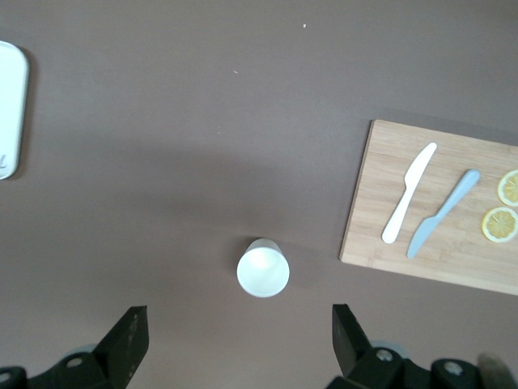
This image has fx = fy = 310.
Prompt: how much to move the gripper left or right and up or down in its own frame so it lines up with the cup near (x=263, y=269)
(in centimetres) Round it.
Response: Move 2 centimetres right and 10 centimetres down.

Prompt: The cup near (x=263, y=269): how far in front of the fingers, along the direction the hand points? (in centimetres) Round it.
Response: About 33 centimetres along the axis.

